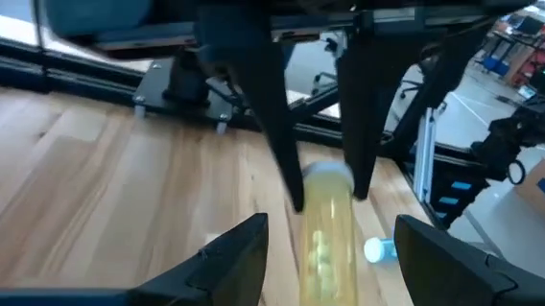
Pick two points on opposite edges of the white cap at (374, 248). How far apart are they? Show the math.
Real size ~ 2.8 cm
Edge pixels: (374, 237), (374, 262)
Apparent size = 262 - 237 = 25 px
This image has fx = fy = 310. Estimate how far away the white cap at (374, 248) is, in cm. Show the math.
Distance from the camera = focal length * real size / apparent size = 310 * 2.8 / 25 = 34.7 cm
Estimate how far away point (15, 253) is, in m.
0.232
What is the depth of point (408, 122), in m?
0.520
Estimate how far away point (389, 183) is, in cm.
49.9
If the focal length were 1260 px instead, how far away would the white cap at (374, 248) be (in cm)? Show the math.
Distance from the camera = focal length * real size / apparent size = 1260 * 2.8 / 25 = 141.1 cm
